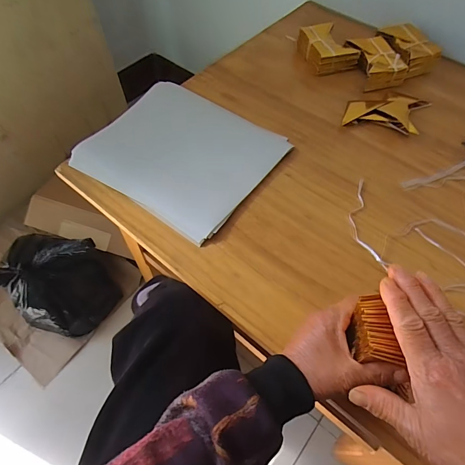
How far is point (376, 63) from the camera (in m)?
0.599
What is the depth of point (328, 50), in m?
0.620
